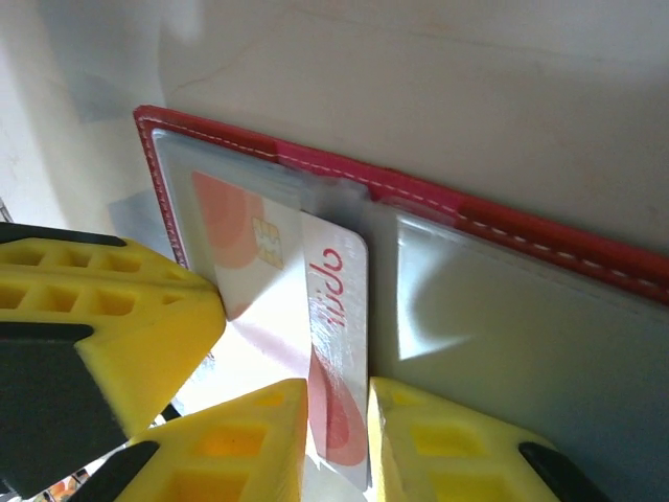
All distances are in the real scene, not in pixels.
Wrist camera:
Operator: Please determine how far apart the spot at pixel (43,22) and the spot at pixel (301,433) are.
Robot: about 172 mm
Operator: Please determine how far apart the spot at pixel (182,436) and the spot at pixel (340,485) are.
Robot: about 102 mm
Operator: Please determine how far apart the spot at pixel (143,234) and the spot at pixel (148,316) are.
Robot: about 85 mm
Operator: Out of the spot at pixel (148,316) and the spot at pixel (43,22), which one is the farther away?
Robot: the spot at pixel (43,22)
Operator: Which is further off, the spot at pixel (301,433) or the spot at pixel (167,194)?
Robot: the spot at pixel (167,194)
